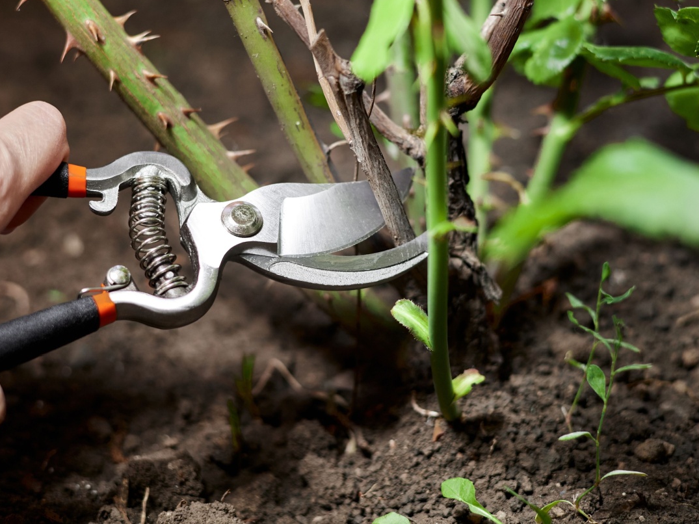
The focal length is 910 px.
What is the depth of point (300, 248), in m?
0.320
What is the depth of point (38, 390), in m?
0.396
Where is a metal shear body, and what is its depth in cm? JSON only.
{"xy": [253, 236], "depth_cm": 31.9}
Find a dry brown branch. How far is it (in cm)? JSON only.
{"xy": [365, 139], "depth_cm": 30.5}
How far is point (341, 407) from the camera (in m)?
0.377
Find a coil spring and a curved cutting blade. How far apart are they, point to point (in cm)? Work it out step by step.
Coil spring: pixel (153, 236), depth: about 30.9 cm
Curved cutting blade: pixel (342, 266), depth: about 31.6 cm
Difference in the image plane: about 6.5 cm
Depth difference = 31.6 - 30.9 = 0.7 cm
Total distance = sqrt(difference in the image plane^2 + depth difference^2) = sqrt(6.5^2 + 0.7^2) = 6.5 cm
